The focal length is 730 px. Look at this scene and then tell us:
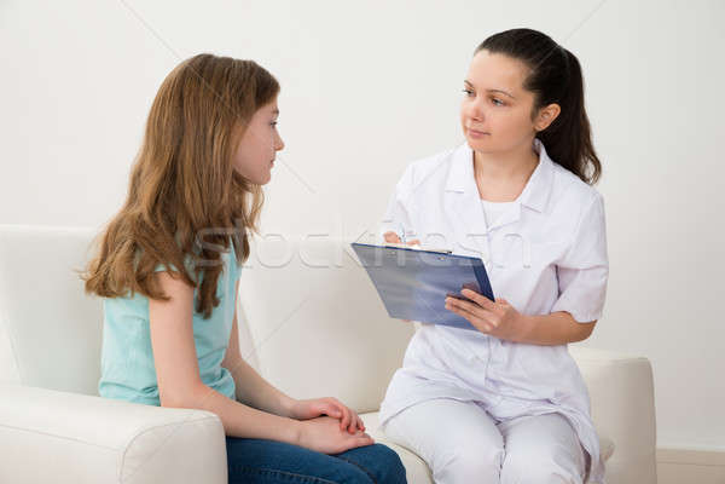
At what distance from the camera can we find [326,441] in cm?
111

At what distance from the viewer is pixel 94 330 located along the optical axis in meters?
1.34

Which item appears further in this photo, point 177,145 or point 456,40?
point 456,40

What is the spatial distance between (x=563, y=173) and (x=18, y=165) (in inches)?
61.2

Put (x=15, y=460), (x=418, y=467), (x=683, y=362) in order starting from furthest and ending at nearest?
1. (x=683, y=362)
2. (x=418, y=467)
3. (x=15, y=460)

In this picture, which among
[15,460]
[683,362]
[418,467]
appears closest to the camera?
[15,460]

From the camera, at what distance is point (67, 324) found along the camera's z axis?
51.3 inches

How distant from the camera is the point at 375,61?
214cm

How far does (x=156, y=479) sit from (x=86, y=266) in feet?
1.82

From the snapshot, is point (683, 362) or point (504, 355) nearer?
point (504, 355)

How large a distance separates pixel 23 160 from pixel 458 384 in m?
1.48

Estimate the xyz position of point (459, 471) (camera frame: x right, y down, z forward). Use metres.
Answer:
(0.16, 0.38, 1.21)

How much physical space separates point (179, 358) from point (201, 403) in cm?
7

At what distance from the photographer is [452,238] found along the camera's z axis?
4.80ft

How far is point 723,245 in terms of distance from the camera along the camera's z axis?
2.04m

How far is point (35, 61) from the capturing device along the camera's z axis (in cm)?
211

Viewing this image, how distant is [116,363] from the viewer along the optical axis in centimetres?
116

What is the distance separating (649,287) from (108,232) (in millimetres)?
1547

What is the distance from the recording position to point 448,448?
4.04 feet

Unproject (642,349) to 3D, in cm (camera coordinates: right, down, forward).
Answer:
(82, 31, 213)

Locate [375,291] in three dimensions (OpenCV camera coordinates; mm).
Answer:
(30, 117, 1750)

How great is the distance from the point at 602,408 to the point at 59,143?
165cm
